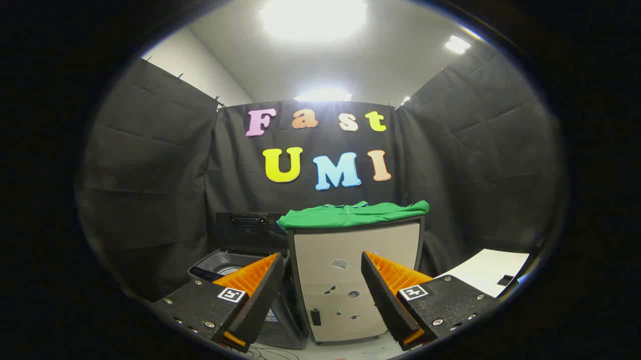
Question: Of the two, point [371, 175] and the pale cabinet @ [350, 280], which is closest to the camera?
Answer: The pale cabinet @ [350, 280].

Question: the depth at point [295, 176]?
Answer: 1.27 metres.

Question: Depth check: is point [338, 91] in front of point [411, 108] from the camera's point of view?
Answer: No.

